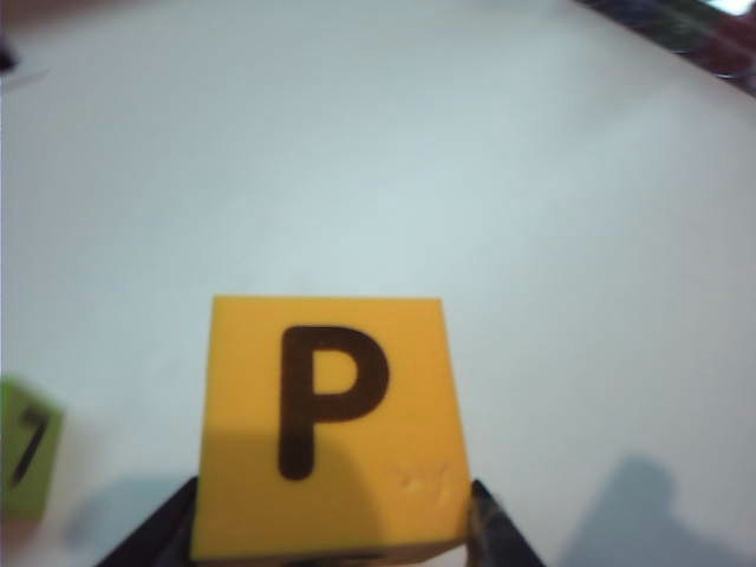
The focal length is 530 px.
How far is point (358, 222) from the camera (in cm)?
32.3
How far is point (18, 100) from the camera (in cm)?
34.5
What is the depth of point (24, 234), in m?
0.297
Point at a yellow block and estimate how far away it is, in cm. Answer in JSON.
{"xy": [334, 460], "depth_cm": 9.4}
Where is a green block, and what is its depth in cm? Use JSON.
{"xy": [32, 422], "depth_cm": 22.5}
